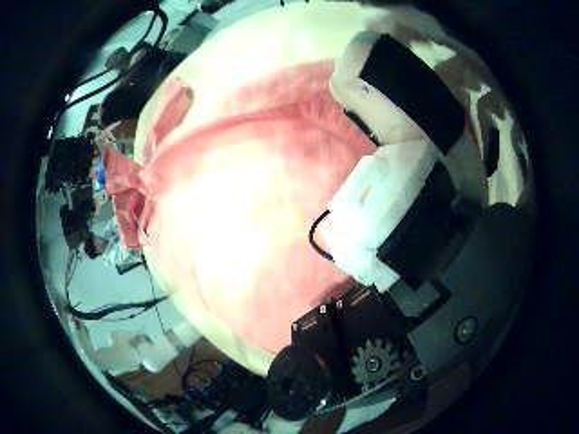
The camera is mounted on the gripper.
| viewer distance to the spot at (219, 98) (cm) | 10.5 |
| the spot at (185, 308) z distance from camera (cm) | 28.9 |
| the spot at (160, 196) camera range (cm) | 16.7 |
